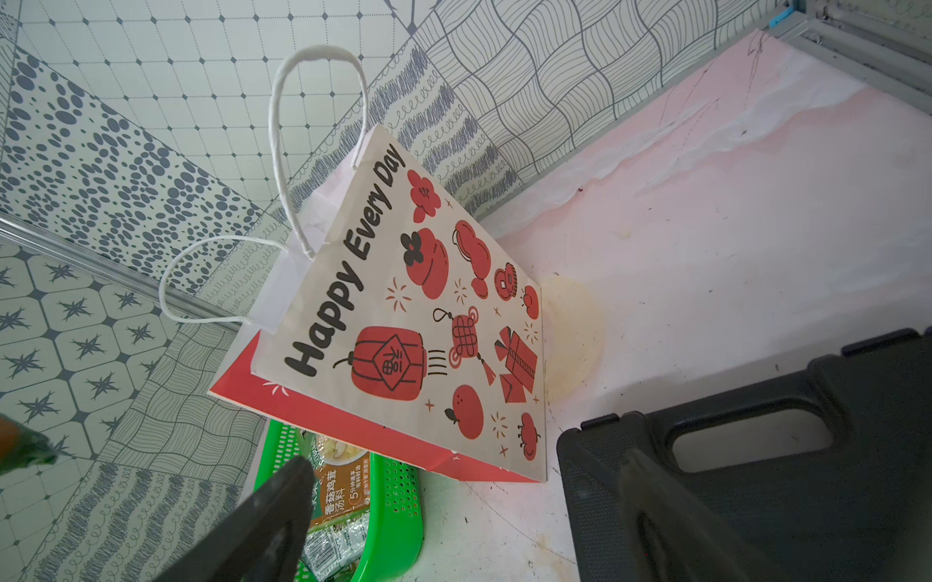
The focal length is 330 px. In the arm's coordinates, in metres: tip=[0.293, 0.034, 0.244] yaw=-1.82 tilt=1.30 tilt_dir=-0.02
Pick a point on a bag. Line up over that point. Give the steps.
Bag: pixel (396, 360)
Going straight down, the gripper lands at: (677, 556)
Gap right in the picture ≈ -0.090 m
Gap up in the picture ≈ 0.087 m
Picture right, in the arm's axes = (cos(yaw), sin(yaw)) = (cos(-1.82), sin(-1.82)) = (-0.247, -0.969)
Picture up, in the arm's axes = (-sin(yaw), cos(yaw)) = (0.969, -0.247)
Move = gap right · picture right + gap up · picture up = -0.090 · (-0.247, -0.969) + 0.087 · (0.969, -0.247) = (0.107, 0.066) m
Goal = tip + move = (0.293, 0.034) + (0.107, 0.066) = (0.400, 0.100) m
Length of the move = √(0.107² + 0.066²) = 0.126 m
Lined up before moving (within 0.02 m)? 0.126 ≥ 0.02, so no
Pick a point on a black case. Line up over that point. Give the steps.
Black case: pixel (817, 506)
Going straight down, the gripper lands at: (677, 556)
Gap right in the picture ≈ 0.082 m
Gap up in the picture ≈ 0.009 m
Picture right, in the arm's axes = (cos(yaw), sin(yaw)) = (cos(-1.82), sin(-1.82)) = (-0.247, -0.969)
Picture up, in the arm's axes = (-sin(yaw), cos(yaw)) = (0.969, -0.247)
Move = gap right · picture right + gap up · picture up = 0.082 · (-0.247, -0.969) + 0.009 · (0.969, -0.247) = (-0.012, -0.082) m
Goal = tip + move = (0.293, 0.034) + (-0.012, -0.082) = (0.281, -0.048) m
Length of the move = √((-0.012)² + (-0.082)²) = 0.083 m
Lined up before moving (within 0.02 m)? 0.083 ≥ 0.02, so no
